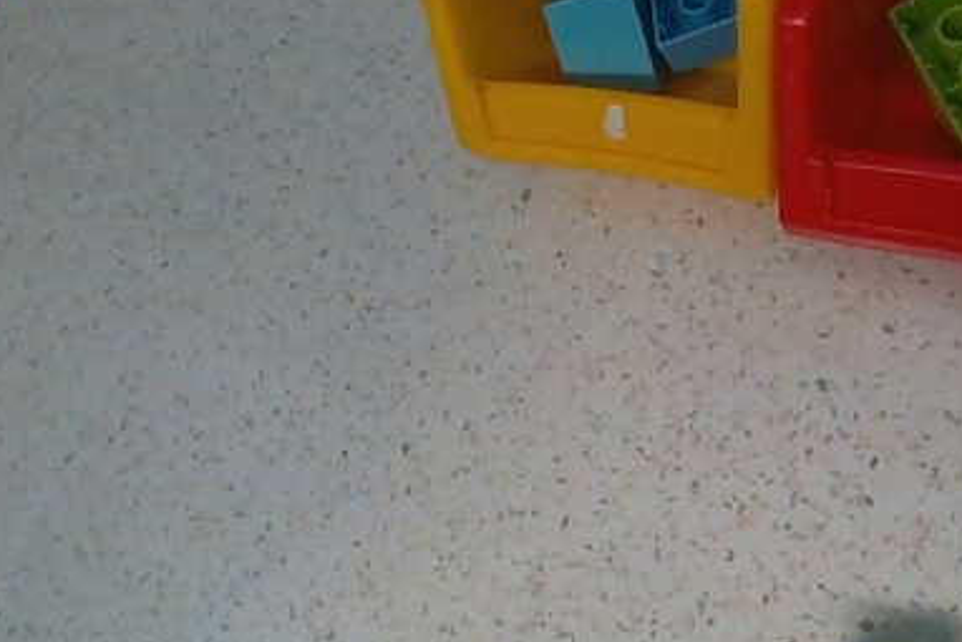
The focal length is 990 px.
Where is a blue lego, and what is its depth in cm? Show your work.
Location: (600, 18)
Endpoints: (553, 37), (650, 24)
Size in pixels = sqrt((650 - 553)^2 + (37 - 24)^2) = 98 px
Physical size: about 3.4 cm
Distance = focal length * physical size / size in pixels = 990 * 3.4 / 98 = 34.3 cm
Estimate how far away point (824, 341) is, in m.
0.313
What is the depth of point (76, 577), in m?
0.426
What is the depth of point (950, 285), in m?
0.300
